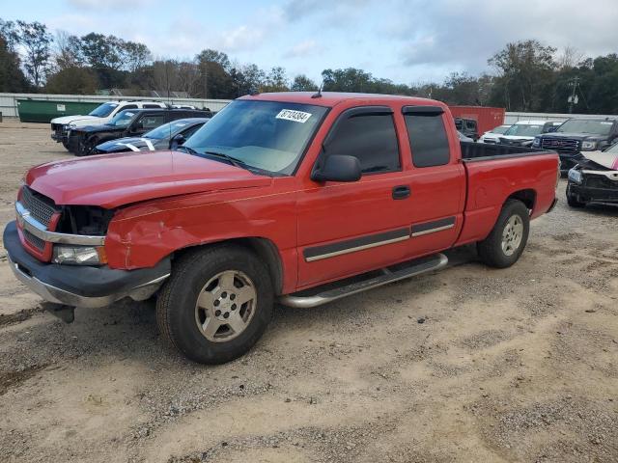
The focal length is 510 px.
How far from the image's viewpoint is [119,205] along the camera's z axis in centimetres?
304

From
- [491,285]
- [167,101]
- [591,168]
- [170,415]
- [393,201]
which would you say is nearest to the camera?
[170,415]

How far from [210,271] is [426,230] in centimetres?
228

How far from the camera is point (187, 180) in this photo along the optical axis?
3.42 m

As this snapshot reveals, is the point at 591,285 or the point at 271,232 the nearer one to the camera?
the point at 271,232

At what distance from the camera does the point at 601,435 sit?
3.08m

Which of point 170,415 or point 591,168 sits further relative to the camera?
point 591,168

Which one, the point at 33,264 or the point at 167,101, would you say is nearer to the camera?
the point at 33,264

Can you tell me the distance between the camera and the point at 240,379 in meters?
3.54

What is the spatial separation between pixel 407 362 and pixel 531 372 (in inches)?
35.3

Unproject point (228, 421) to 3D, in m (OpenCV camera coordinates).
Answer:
(-0.49, 1.14, 3.09)

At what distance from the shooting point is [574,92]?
2217 inches

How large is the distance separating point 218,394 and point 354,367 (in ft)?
3.31

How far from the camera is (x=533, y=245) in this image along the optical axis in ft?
24.0

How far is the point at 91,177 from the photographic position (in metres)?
3.44

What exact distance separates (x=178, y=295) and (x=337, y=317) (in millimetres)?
1711

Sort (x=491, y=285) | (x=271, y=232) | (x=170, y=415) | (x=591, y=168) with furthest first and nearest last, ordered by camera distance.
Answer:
(x=591, y=168), (x=491, y=285), (x=271, y=232), (x=170, y=415)

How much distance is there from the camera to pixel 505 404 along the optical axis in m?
3.36

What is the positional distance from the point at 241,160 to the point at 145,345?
5.30 feet

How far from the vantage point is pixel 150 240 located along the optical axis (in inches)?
125

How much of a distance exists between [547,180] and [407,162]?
269 cm

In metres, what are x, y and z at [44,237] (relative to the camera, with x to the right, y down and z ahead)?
(-1.66, 0.04, 3.23)

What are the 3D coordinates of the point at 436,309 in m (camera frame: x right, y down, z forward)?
(1.22, 0.74, 4.89)
